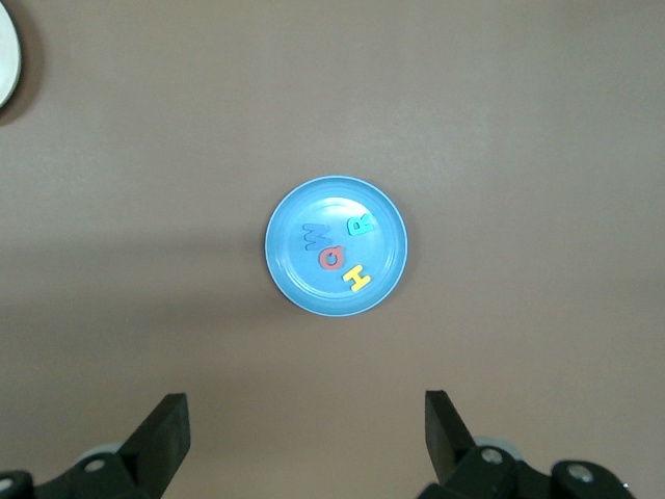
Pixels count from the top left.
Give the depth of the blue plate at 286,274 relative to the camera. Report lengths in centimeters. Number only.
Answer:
57.2
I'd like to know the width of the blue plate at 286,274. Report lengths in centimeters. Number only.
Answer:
19.8
